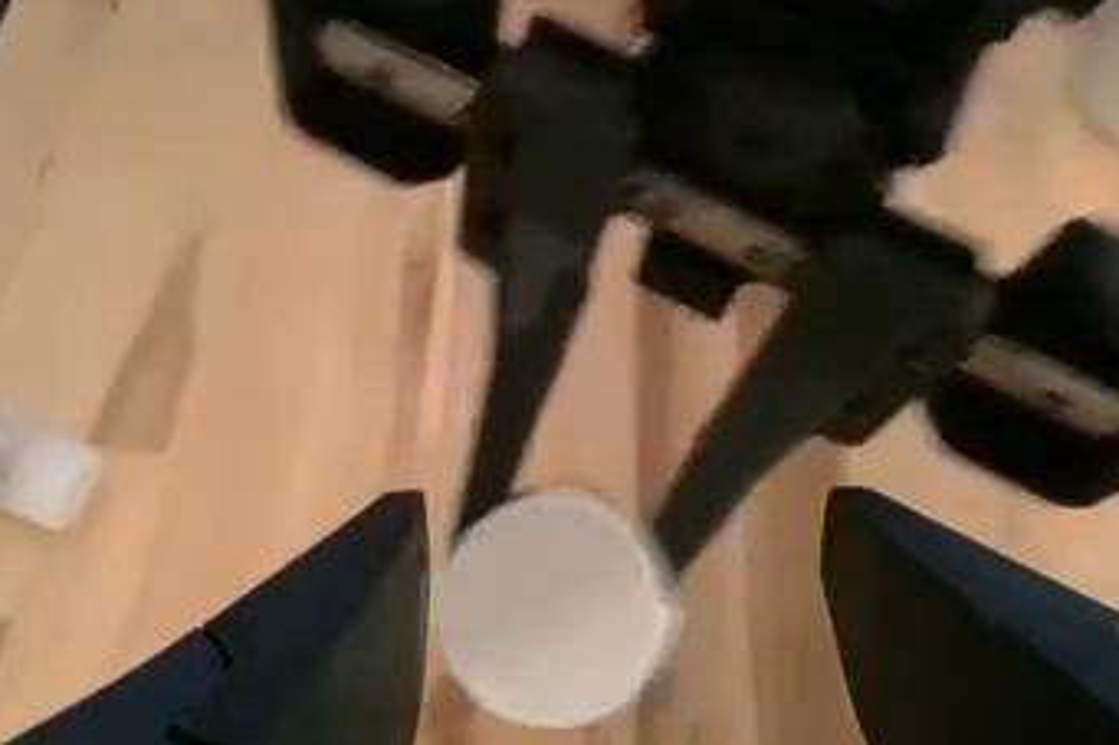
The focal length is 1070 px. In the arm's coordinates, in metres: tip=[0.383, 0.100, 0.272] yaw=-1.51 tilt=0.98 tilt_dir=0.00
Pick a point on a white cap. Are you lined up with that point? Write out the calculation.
White cap: at (556, 582)
Spot straight below the gripper: (614, 612)
Gap right in the image ≈ -0.007 m
Gap up in the image ≈ 0.003 m
Image right, in the arm's axes = (cos(yaw), sin(yaw)) = (cos(-1.51), sin(-1.51)) = (0.061, -0.998)
Image up, in the arm's axes = (-sin(yaw), cos(yaw)) = (0.998, 0.061)
Move = gap right × image right + gap up × image up = -0.007 × (0.061, -0.998) + 0.003 × (0.998, 0.061) = (0.003, 0.007) m
Goal = tip + move = (0.383, 0.100) + (0.003, 0.007) = (0.386, 0.107) m
Length of the move = √(0.003² + 0.007²) = 0.008 m
Lined up (within 0.02 m)? 0.008 < 0.02, so yes
